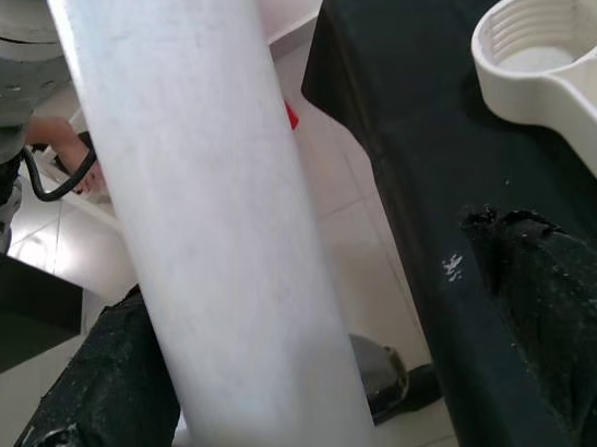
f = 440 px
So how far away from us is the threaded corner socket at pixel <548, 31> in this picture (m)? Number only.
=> 0.276
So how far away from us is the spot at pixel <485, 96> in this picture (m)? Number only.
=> 0.265
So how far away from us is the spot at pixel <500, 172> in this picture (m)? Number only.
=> 0.243
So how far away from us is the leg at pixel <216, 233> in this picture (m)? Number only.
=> 0.062
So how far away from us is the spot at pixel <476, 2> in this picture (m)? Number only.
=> 0.311
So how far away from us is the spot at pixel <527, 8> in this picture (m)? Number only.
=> 0.283
